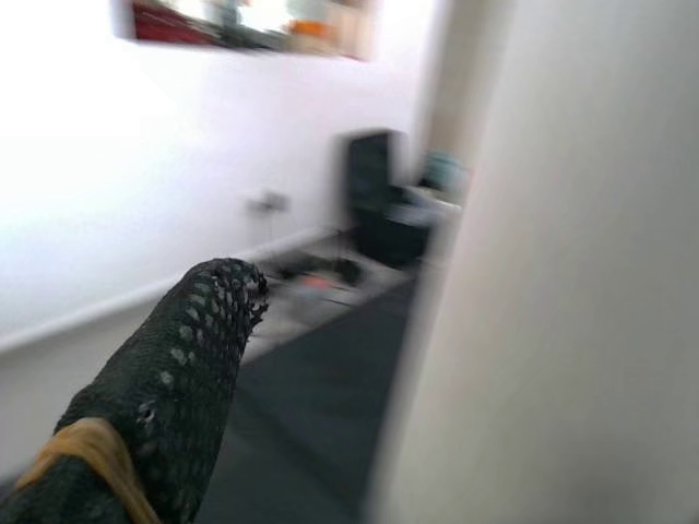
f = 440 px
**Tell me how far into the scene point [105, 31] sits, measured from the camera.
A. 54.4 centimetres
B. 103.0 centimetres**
B

